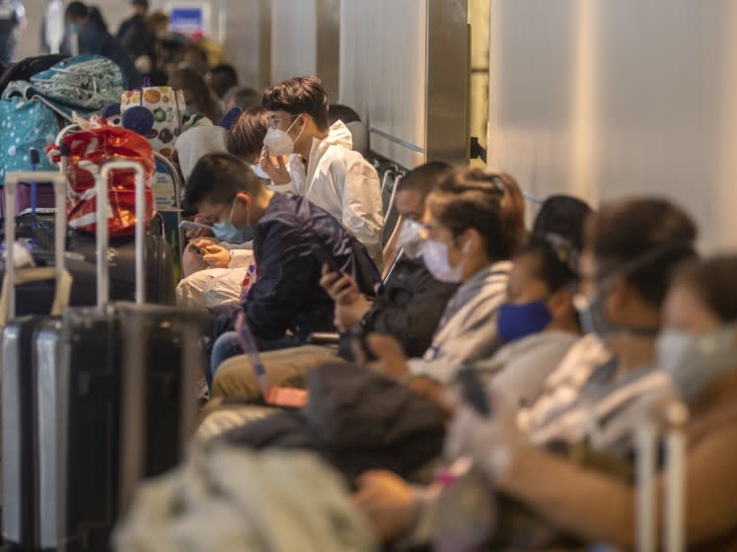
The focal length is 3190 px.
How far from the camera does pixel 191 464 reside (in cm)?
547

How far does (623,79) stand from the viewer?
8.52 meters

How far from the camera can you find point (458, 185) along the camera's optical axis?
825cm

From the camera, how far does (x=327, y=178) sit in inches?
496

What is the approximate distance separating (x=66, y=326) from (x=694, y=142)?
63.2 inches

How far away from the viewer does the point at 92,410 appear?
759cm

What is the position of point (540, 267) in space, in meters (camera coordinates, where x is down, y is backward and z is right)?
(-0.02, -7.17, 0.39)

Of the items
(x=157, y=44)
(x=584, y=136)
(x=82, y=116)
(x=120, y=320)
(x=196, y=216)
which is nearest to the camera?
(x=120, y=320)

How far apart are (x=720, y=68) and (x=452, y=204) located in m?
1.34

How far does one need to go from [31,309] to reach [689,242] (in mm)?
3616

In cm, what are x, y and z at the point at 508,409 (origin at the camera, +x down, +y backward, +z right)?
(23, -550, 24)

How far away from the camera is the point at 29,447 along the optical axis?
826 centimetres

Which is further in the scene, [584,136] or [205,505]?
[584,136]

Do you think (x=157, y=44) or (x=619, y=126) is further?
(x=157, y=44)

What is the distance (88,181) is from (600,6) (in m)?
3.19

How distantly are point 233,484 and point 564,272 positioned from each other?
2.10 metres

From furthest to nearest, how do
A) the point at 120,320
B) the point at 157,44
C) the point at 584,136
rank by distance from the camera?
the point at 157,44 > the point at 584,136 > the point at 120,320

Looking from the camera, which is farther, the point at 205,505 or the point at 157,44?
the point at 157,44

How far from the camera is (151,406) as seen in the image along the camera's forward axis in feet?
24.7

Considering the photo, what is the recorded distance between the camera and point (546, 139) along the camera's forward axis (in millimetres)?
10222

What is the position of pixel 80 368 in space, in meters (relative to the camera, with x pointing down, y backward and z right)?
(0.22, -7.62, -0.69)

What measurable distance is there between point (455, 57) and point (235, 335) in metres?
4.72

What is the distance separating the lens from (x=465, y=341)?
7849 millimetres
